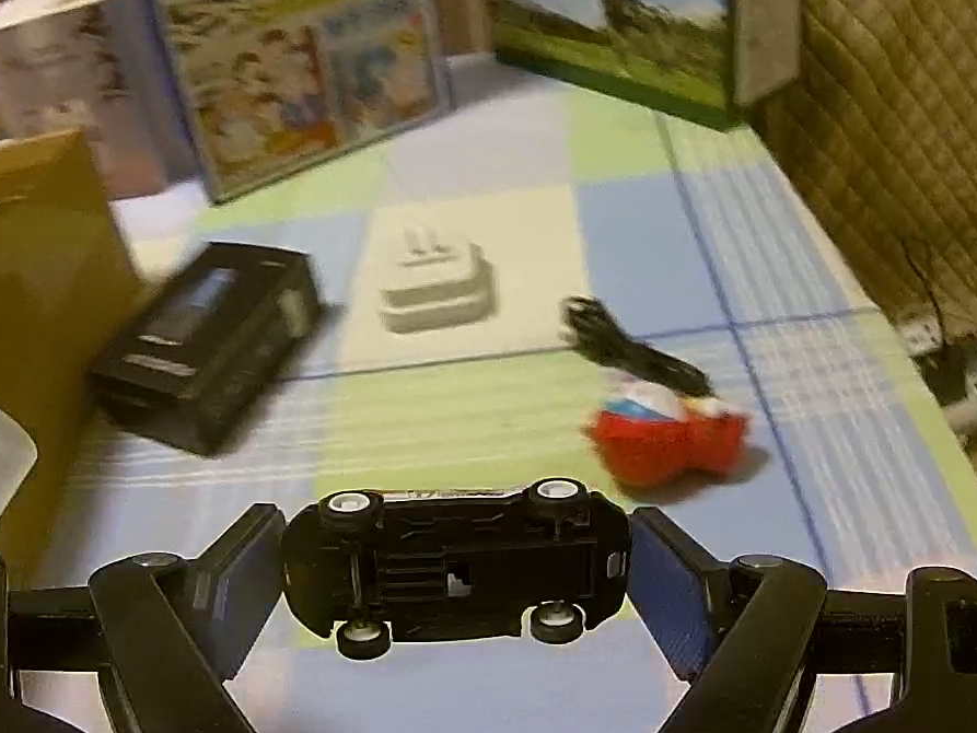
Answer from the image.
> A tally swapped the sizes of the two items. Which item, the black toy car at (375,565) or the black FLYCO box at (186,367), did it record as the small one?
The black FLYCO box.
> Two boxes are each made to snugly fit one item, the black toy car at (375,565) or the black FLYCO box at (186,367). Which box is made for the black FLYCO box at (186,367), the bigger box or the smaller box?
The bigger box.
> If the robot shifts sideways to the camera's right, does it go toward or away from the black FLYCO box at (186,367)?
Away from.
